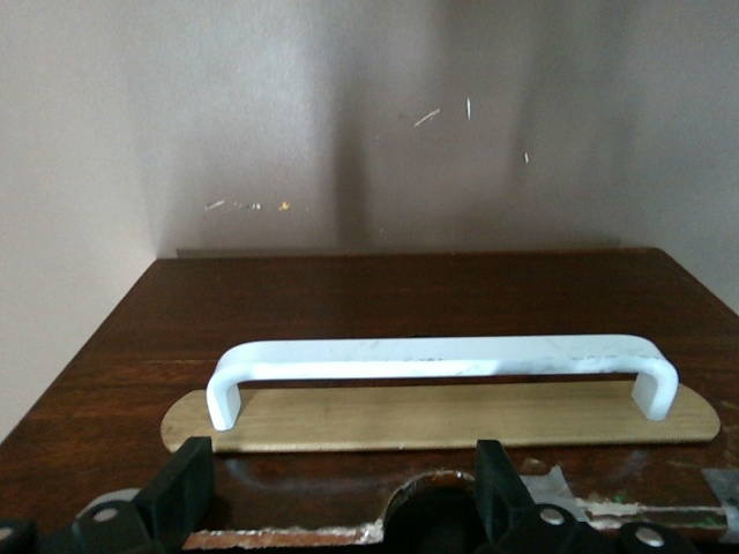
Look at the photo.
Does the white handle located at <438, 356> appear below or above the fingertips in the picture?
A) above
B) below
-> A
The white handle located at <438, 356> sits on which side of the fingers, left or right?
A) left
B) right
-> B
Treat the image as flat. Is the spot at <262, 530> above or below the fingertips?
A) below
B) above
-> A
